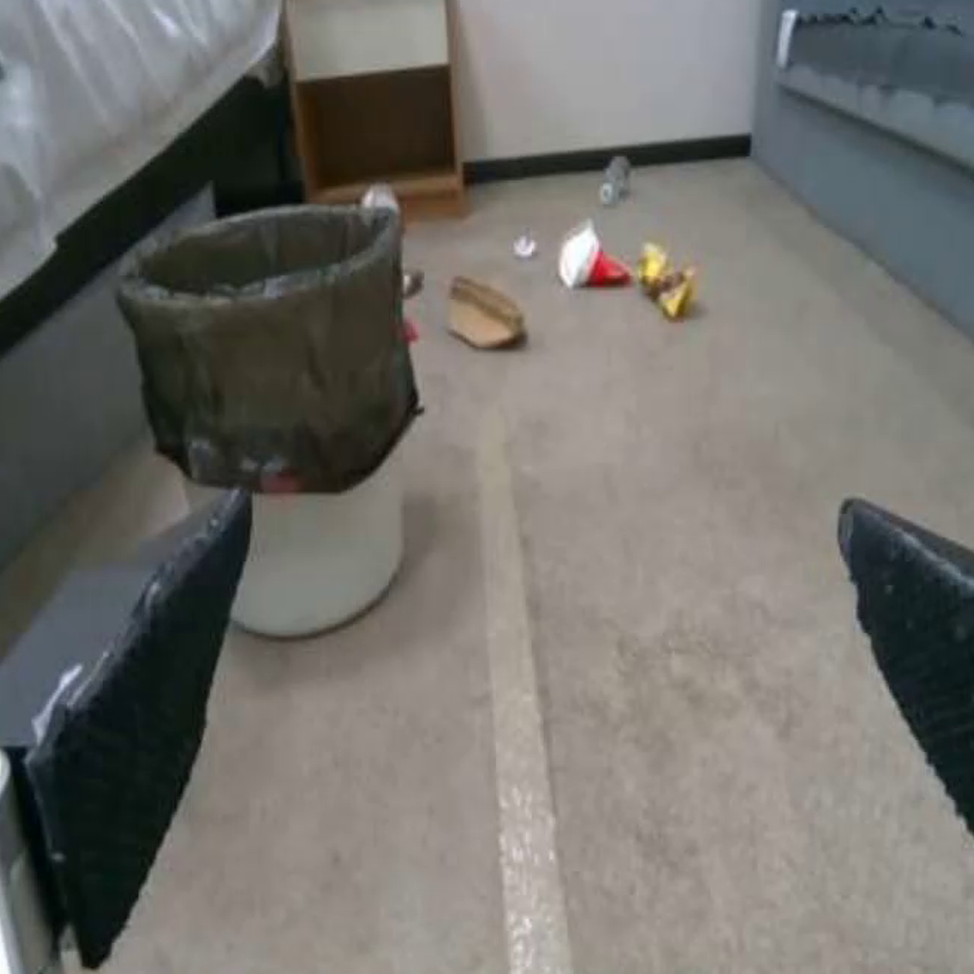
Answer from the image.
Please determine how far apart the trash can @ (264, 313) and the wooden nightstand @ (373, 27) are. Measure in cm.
124.8 centimeters

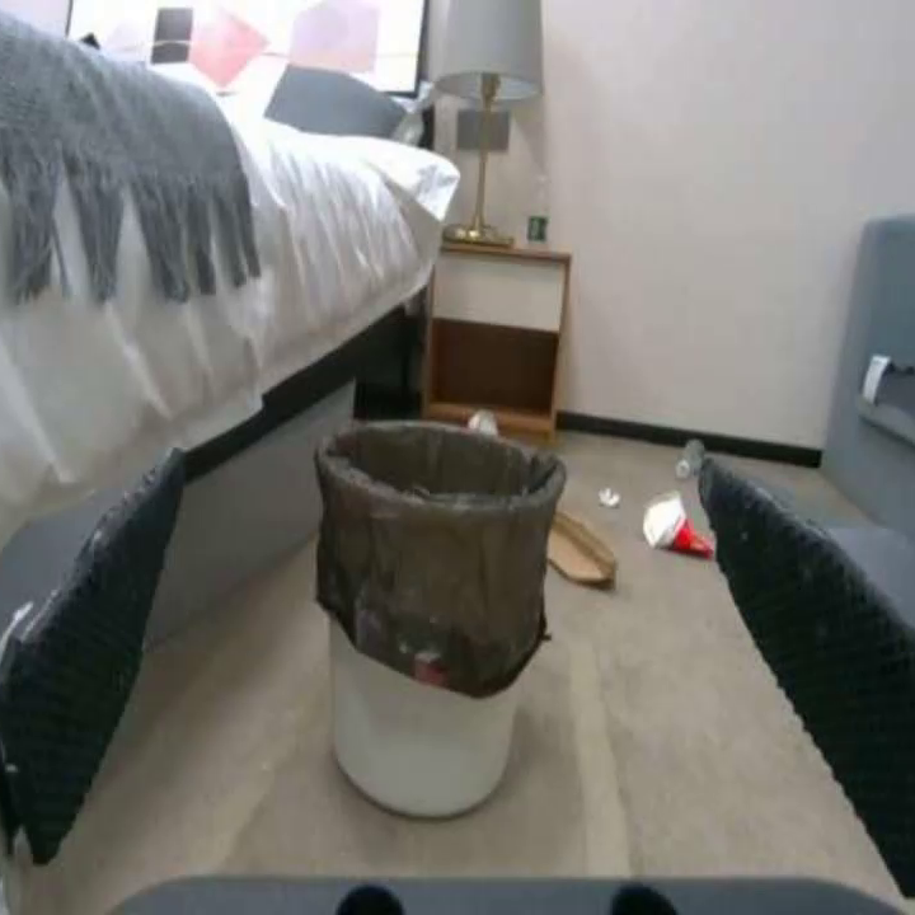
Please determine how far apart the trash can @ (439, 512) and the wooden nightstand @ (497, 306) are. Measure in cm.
125.0 centimeters

